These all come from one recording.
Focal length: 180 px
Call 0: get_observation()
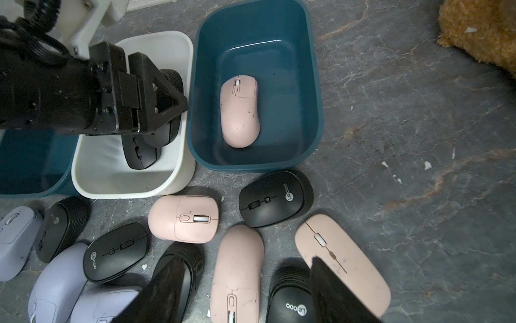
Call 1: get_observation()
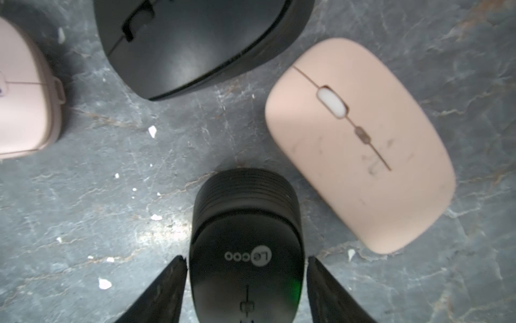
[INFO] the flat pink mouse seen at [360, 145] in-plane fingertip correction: 48 mm right / 59 mm up
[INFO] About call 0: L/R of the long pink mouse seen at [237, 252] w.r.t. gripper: Left
